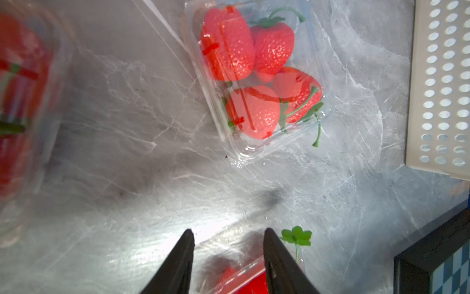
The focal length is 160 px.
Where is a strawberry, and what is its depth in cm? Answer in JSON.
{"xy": [227, 47], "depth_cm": 10.2}
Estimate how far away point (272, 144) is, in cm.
16.4
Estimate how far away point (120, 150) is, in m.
0.116
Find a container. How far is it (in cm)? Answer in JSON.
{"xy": [250, 42], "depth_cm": 10.9}
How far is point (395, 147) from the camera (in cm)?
25.1
